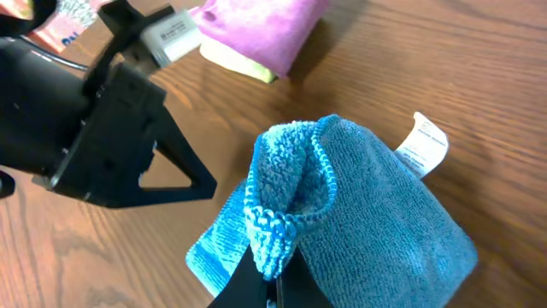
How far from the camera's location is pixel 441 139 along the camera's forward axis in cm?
22.1

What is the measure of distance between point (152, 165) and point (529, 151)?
0.352 meters

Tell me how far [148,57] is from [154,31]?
16 millimetres

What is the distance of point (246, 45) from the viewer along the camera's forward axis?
29.7 cm

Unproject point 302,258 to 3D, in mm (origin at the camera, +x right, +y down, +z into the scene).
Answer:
(8, 28, 74)

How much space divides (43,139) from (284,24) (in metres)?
0.237

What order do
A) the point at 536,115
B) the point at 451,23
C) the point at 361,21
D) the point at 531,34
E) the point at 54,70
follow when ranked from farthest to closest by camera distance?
the point at 361,21 > the point at 451,23 > the point at 531,34 > the point at 536,115 > the point at 54,70

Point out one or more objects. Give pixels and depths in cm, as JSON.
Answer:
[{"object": "white label", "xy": [425, 143], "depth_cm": 22.3}]

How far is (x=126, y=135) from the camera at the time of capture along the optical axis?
0.139 m

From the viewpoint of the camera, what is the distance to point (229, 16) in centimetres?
32.4

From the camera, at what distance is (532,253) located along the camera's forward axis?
16.8 centimetres

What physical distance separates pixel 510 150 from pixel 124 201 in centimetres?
26.0

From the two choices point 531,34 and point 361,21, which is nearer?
point 531,34

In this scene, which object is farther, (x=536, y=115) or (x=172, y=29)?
(x=536, y=115)

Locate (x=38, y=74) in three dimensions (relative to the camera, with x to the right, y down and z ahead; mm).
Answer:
(-106, -36, 125)

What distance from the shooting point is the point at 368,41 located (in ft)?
1.002

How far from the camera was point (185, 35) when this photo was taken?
17.6cm

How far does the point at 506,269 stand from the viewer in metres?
0.168
